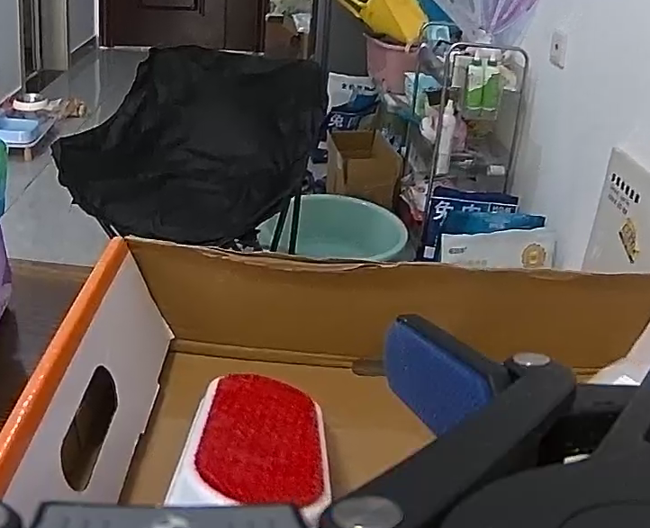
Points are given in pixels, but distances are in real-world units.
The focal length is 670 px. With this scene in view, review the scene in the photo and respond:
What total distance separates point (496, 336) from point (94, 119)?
2864 millimetres

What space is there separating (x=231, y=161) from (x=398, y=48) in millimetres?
1109

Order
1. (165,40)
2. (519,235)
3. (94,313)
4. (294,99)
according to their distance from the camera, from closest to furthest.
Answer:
(94,313), (294,99), (519,235), (165,40)

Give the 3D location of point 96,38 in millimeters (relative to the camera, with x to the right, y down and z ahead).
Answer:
(-1540, -1541, 4237)

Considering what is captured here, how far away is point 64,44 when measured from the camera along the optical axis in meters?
3.446

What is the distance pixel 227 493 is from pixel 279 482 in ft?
0.069

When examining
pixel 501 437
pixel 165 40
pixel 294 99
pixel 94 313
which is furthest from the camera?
pixel 165 40

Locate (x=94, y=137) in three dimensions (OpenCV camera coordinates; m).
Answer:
(-0.513, -0.282, 1.430)

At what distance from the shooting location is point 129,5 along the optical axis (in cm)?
418.8

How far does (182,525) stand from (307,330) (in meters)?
0.312

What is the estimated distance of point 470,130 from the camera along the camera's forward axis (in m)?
1.902

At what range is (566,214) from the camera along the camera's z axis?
1609 mm

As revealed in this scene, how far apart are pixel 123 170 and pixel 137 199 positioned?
0.101m

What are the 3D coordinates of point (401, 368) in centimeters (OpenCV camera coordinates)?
(1.6, 2.2, 13.8)

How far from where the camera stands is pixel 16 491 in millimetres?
199

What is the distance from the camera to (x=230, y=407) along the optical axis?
27.7cm

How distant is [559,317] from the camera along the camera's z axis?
37.6 cm

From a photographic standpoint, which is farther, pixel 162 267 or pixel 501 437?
pixel 162 267

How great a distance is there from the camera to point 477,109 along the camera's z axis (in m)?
1.789

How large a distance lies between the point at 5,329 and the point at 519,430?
35.7 cm

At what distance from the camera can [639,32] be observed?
4.097 ft

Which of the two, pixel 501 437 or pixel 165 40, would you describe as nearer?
pixel 501 437

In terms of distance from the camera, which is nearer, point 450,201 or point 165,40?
point 450,201
